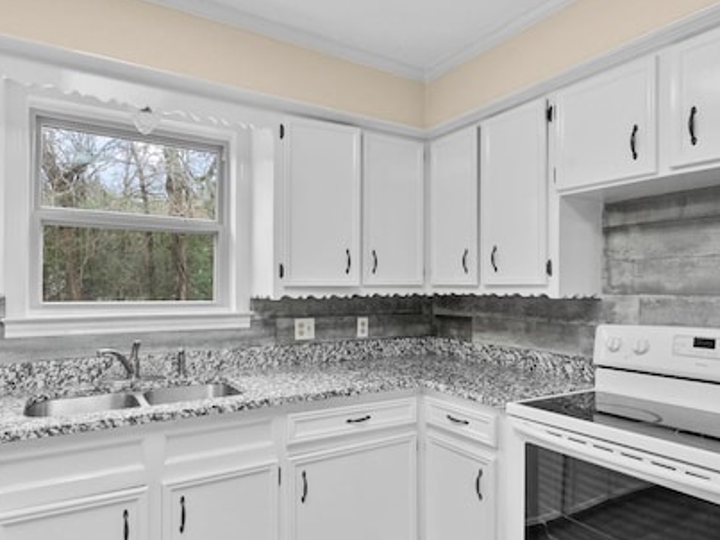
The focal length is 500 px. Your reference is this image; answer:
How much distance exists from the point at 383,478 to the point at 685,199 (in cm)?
165

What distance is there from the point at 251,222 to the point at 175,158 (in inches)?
18.9

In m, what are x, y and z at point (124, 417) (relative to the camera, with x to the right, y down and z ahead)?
(-0.77, 0.48, 1.57)

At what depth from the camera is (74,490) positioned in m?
1.50

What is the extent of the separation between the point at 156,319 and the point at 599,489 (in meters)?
1.85

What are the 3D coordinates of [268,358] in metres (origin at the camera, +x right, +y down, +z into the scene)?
(-0.47, 0.46, 2.54)

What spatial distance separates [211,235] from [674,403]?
208 centimetres

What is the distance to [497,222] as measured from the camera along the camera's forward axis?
2.44 meters

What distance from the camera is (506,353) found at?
2.71 metres

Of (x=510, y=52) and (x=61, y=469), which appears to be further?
(x=510, y=52)

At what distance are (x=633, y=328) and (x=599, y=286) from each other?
344mm

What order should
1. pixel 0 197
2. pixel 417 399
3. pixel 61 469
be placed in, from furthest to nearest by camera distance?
pixel 417 399, pixel 0 197, pixel 61 469

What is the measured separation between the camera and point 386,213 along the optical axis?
270cm

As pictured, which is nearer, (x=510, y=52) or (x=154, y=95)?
(x=154, y=95)

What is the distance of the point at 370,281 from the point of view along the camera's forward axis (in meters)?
2.61

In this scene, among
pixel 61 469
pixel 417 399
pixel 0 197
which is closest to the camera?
pixel 61 469

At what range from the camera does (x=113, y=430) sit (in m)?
1.57

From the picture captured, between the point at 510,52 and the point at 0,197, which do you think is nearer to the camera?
the point at 0,197

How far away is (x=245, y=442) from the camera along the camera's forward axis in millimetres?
1846

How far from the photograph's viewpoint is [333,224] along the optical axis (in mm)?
2507

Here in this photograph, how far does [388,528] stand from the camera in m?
2.20

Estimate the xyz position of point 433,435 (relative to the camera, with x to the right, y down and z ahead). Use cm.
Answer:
(32, 74, 226)

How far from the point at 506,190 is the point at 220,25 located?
4.96ft
